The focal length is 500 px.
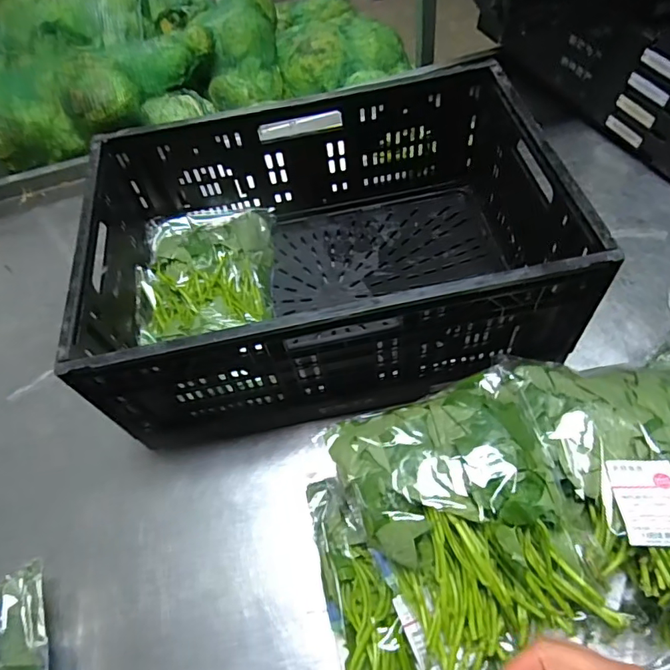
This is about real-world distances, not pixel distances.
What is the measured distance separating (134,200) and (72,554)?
52.3 cm

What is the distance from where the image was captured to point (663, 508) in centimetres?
46.6

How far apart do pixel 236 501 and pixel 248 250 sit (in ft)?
1.264

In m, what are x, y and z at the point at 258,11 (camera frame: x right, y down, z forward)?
(-0.241, -1.013, 1.552)

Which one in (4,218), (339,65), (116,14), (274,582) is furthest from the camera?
(116,14)

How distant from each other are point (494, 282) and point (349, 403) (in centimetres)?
26.5

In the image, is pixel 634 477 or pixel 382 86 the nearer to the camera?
pixel 634 477

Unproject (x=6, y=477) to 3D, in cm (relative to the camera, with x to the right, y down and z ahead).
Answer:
(-49.0, 21.2, 73.9)

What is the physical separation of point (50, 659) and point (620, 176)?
1.125 m

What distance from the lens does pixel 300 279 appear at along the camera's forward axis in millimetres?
827

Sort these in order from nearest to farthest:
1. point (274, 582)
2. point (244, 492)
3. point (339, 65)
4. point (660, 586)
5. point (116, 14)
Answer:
point (660, 586) < point (274, 582) < point (244, 492) < point (339, 65) < point (116, 14)

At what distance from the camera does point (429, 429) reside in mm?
534

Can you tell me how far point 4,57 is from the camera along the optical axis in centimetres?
159.5

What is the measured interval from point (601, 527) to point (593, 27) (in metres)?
0.837

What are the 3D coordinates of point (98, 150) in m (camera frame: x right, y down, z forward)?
(-0.331, -0.258, 0.695)

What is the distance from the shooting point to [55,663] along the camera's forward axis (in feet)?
1.884

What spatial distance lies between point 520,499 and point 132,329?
0.532m

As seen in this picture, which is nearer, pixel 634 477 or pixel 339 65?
pixel 634 477

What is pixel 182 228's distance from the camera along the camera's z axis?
832 mm

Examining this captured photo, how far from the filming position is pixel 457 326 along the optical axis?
0.590 m

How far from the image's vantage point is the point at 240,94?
1.398 metres

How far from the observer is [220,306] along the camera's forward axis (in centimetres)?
70.4
